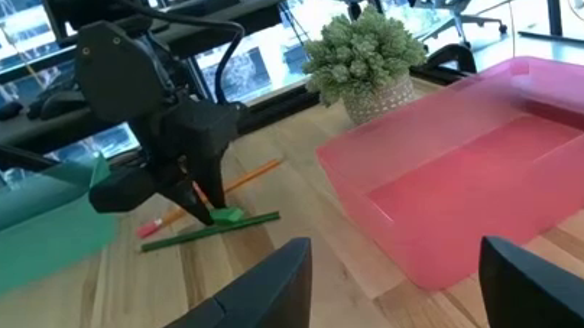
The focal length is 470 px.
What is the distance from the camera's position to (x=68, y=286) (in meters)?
0.518

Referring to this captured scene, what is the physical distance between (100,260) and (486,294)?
0.521 m

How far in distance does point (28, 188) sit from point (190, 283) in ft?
1.265

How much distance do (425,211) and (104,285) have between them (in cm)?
32.6

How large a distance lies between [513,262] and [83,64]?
393 millimetres

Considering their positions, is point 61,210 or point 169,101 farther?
point 61,210

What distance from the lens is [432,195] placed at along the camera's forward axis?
42.7cm

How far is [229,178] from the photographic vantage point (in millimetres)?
623

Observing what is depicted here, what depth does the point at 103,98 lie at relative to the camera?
411mm

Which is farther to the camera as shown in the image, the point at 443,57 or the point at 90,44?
the point at 443,57

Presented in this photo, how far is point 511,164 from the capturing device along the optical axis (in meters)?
0.426

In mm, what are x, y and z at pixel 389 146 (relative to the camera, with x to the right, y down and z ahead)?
(101, -18, 473)

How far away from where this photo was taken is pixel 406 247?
1.010 feet

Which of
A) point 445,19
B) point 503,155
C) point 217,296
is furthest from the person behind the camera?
point 445,19

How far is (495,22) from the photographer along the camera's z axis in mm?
3357

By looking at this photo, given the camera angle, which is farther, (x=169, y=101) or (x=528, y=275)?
(x=169, y=101)

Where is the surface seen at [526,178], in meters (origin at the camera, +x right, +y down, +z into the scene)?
(0.161, 0.010, 0.303)

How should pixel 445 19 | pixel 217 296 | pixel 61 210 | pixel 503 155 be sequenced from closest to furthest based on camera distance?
pixel 217 296
pixel 503 155
pixel 61 210
pixel 445 19

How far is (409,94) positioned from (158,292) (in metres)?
0.390

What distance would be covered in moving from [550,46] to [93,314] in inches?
127.95

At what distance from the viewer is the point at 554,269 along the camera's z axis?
3.19 inches

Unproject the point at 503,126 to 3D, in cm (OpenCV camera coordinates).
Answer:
(23.5, -4.2, 49.4)

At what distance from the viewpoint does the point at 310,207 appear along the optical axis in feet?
1.604
